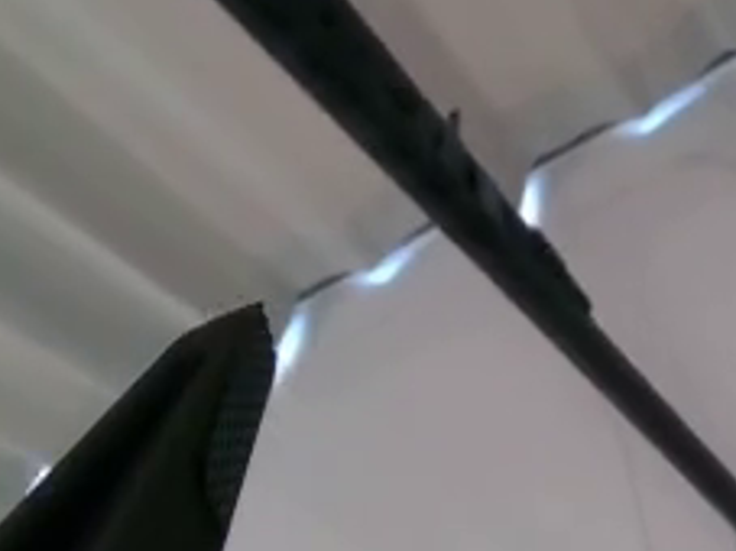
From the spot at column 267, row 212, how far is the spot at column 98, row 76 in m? Roughly 0.26 meters.
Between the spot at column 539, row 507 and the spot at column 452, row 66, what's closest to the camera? The spot at column 539, row 507.
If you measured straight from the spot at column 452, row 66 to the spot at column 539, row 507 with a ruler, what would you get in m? Roughly 0.53 meters.
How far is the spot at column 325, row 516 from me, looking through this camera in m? Roughly 1.25 meters.
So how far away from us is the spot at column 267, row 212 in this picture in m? Roughly 1.40 meters.
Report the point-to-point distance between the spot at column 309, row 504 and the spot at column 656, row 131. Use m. Roughly 0.63 meters.
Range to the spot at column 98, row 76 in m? Roughly 1.25 meters.
